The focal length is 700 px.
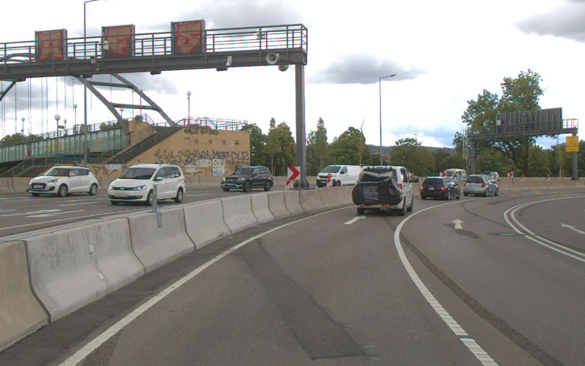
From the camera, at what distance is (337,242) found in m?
16.1

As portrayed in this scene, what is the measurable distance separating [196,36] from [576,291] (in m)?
25.1

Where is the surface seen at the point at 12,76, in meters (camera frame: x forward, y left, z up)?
(33.49, 13.19, 4.78)

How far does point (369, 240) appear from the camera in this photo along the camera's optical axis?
16.9 meters

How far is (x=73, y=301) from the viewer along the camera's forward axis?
7875mm

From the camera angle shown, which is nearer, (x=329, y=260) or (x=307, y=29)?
(x=329, y=260)

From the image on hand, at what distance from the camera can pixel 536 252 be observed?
14.9 meters

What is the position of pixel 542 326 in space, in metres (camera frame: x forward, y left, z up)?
(7.32, -2.66, -1.46)

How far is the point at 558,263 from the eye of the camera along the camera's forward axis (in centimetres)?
1306

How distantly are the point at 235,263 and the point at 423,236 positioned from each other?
293 inches

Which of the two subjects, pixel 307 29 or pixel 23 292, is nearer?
pixel 23 292

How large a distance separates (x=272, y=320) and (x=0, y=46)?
3017 cm

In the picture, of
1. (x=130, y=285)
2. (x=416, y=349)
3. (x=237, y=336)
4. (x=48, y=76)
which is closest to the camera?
(x=416, y=349)

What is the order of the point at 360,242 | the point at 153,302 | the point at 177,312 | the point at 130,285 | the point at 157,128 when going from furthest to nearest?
the point at 157,128, the point at 360,242, the point at 130,285, the point at 153,302, the point at 177,312

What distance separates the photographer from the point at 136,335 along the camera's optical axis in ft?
22.2

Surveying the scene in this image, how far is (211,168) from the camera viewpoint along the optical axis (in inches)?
2327

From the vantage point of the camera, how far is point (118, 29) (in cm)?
3304

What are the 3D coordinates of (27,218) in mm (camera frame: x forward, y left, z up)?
(22306, 8306, -1050)

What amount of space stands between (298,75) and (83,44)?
10876 millimetres

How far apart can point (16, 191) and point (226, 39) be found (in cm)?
1489

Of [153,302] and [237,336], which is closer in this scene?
[237,336]

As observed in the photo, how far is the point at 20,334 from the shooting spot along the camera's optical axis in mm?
6444

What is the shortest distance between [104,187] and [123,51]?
843 cm
